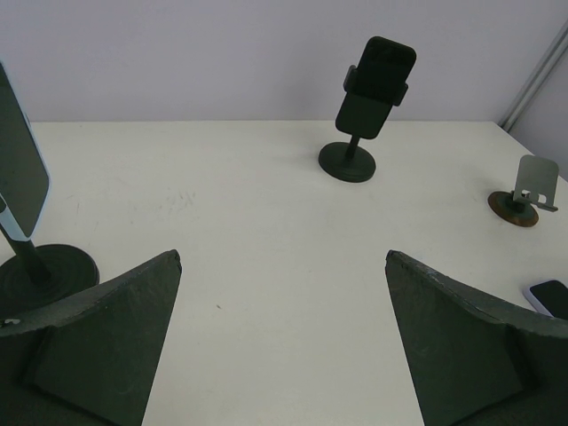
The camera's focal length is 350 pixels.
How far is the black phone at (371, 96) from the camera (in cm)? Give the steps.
Physical span ≈ 15.2 cm
Endpoints: (358, 136), (391, 41)
Span in pixels = √((391 − 358)² + (136 − 41)²) = 101 px
Depth = focal length × physical span / span in pixels = 350 × 15.2 / 101 = 52.7 cm
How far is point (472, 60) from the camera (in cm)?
78.4
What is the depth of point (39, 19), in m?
0.523
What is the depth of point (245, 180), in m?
0.602
